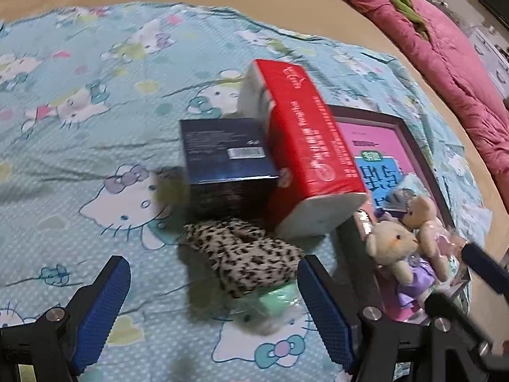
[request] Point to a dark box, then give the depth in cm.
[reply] [227, 162], 21.6 centimeters
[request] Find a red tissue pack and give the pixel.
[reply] [305, 144]
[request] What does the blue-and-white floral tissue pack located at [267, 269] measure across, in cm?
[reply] No blue-and-white floral tissue pack in this image
